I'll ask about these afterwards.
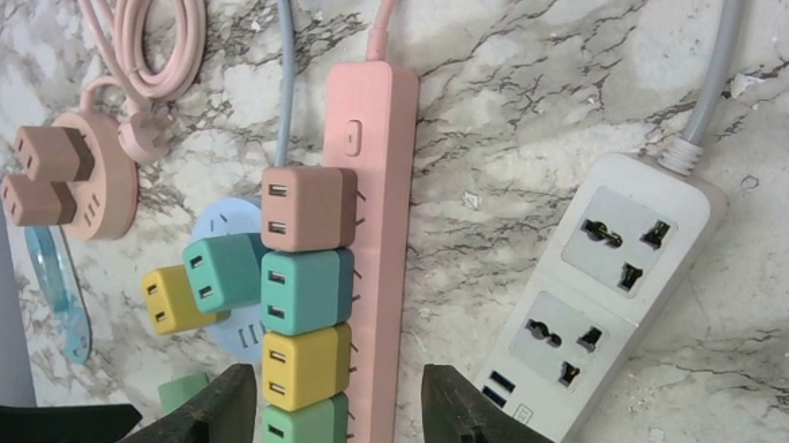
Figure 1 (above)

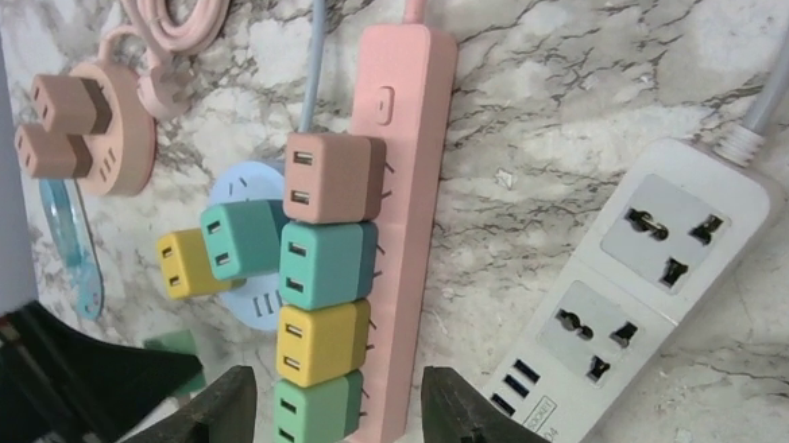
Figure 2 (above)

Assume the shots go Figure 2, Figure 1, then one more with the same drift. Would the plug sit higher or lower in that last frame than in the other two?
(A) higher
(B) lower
A
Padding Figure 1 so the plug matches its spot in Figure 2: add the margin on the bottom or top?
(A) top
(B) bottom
A
